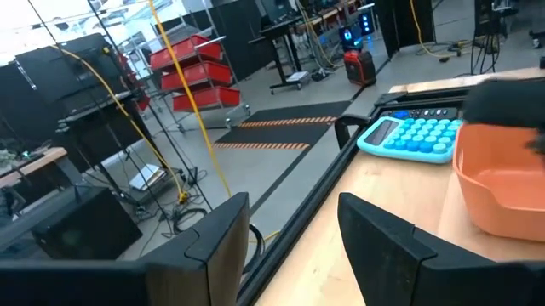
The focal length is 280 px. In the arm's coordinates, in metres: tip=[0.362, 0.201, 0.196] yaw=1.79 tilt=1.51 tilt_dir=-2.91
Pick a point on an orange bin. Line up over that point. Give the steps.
Orange bin: at (498, 167)
Going straight down, the gripper lands: below the picture
Error right in the picture ≈ 0.227 m
Error up in the picture ≈ 0.223 m
Picture right, in the arm's axes = (cos(yaw), sin(yaw)) = (cos(1.79), sin(1.79)) = (-0.217, 0.976)
Picture up, in the arm's axes = (-sin(yaw), cos(yaw)) = (-0.976, -0.217)
Move = error right · picture right + error up · picture up = 0.227 · (-0.217, 0.976) + 0.223 · (-0.976, -0.217) = (-0.267, 0.173) m
Goal = tip + move = (0.362, 0.201) + (-0.267, 0.173) = (0.095, 0.374) m
Distance to move = √((-0.267)² + 0.173²) = 0.318 m
Lined up before moving (within 0.02 m)? 0.318 ≥ 0.02, so no
